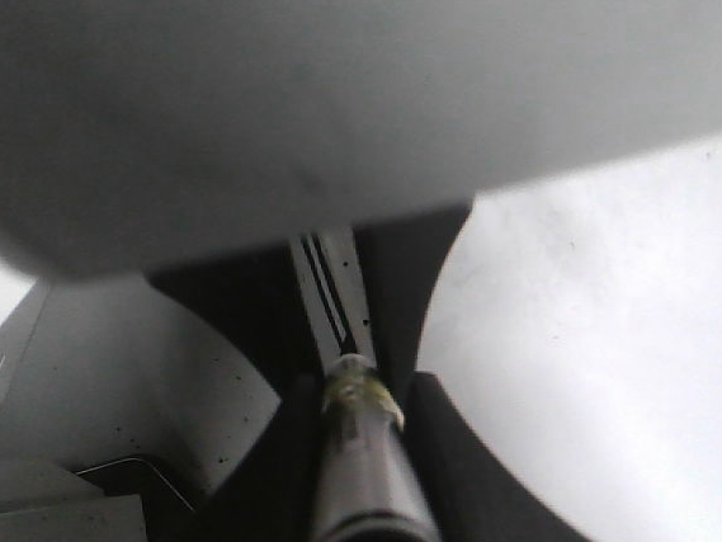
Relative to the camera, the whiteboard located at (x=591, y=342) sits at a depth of 255 mm.
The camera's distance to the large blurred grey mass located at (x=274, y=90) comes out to 54 mm.
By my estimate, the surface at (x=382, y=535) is 68 mm from the camera.
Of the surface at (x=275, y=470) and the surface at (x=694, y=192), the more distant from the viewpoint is the surface at (x=694, y=192).
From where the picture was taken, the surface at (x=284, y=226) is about 75 mm away.
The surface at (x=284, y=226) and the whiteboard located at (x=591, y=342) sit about 211 mm from each other.
